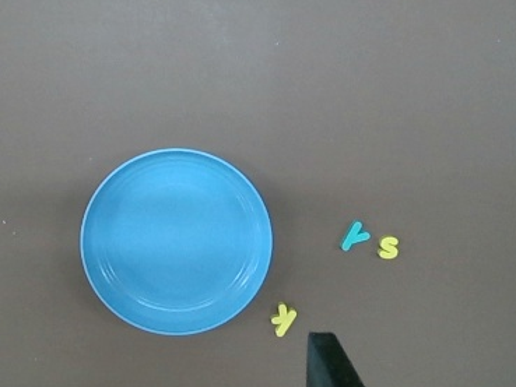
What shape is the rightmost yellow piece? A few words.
like the letter S
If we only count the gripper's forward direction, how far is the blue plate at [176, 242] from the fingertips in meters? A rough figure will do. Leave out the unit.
0.41
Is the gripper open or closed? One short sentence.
It can't be told, because only one dark part shows at the bottom edge.
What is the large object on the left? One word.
plate
